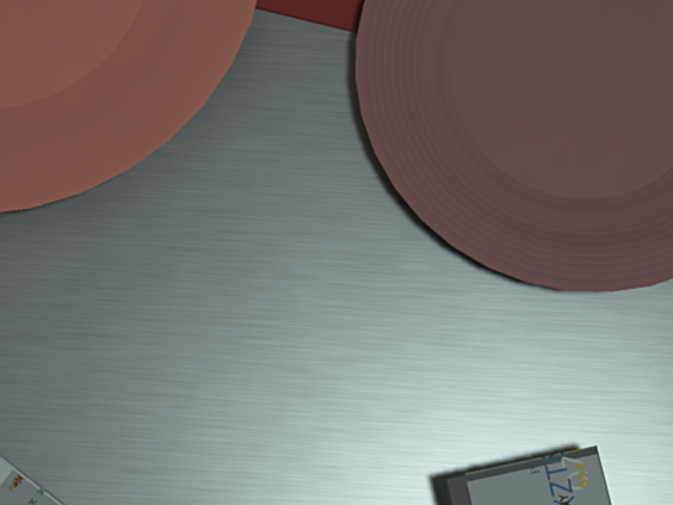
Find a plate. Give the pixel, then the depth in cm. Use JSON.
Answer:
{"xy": [582, 74], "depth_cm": 62.3}

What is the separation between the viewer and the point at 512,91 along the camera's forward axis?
62.0 cm

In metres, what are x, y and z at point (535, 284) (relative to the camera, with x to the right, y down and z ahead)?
(0.090, 0.015, 0.608)

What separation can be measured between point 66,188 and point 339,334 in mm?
136

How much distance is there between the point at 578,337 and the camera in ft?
1.98

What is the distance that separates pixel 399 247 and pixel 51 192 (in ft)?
0.51

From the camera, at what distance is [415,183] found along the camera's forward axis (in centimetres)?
59.9

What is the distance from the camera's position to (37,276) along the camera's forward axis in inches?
23.72

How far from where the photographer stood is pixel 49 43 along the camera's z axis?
24.38 inches

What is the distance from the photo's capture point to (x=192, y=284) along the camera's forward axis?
604 millimetres

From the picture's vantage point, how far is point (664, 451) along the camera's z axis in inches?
23.36

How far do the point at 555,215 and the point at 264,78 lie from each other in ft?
0.49

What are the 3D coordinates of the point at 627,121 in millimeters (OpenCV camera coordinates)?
(134, -60, 618)

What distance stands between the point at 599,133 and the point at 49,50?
0.26 m

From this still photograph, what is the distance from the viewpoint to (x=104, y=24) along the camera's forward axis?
0.62m
